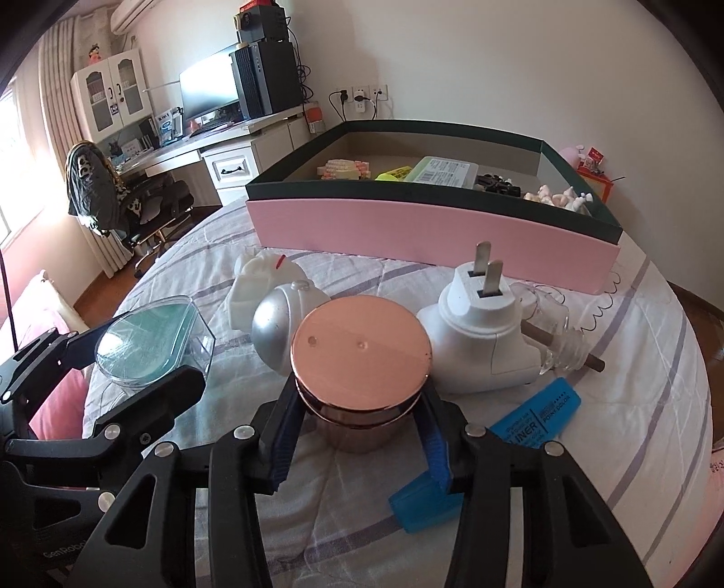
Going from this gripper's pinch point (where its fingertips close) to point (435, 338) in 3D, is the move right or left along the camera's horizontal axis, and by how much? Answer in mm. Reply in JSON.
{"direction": "right", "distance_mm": 32}

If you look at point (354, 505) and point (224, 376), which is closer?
point (354, 505)

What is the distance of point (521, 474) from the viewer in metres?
0.061

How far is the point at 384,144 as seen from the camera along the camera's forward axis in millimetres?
338

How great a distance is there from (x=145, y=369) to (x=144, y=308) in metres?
0.041

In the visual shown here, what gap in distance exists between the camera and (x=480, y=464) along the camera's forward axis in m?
0.061

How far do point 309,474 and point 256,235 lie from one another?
0.209 meters

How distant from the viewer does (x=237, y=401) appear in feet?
0.434

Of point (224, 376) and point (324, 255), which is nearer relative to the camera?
point (224, 376)

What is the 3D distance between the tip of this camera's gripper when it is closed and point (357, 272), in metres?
0.088

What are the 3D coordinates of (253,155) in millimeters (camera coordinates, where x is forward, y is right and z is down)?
(892, -395, -588)

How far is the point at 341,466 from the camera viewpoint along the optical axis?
4.24 inches

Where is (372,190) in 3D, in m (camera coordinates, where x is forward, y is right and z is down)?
(0.166, 0.010, -0.076)

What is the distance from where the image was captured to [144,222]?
4.062 ft

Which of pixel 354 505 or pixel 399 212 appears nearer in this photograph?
pixel 354 505

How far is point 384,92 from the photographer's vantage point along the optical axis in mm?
1012

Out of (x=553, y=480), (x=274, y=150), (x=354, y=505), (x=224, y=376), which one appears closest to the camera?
(x=553, y=480)

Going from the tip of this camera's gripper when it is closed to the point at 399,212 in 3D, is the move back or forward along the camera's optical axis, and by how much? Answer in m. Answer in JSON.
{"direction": "forward", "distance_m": 0.040}

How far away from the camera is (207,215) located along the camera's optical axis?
6.374ft

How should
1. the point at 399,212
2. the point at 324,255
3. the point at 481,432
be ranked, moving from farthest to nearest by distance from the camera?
the point at 324,255
the point at 399,212
the point at 481,432

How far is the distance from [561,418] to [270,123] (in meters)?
1.215

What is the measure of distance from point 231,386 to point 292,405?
0.067 m

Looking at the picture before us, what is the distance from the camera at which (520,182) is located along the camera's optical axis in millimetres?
276

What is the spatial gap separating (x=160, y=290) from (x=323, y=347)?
20.3 cm

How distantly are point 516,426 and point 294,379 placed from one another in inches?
3.77

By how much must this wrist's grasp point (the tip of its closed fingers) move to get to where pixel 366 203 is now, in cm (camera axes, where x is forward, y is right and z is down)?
(4.3, 0.5, -10.6)

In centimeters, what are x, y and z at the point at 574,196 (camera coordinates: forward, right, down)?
(16.7, 18.4, -9.6)
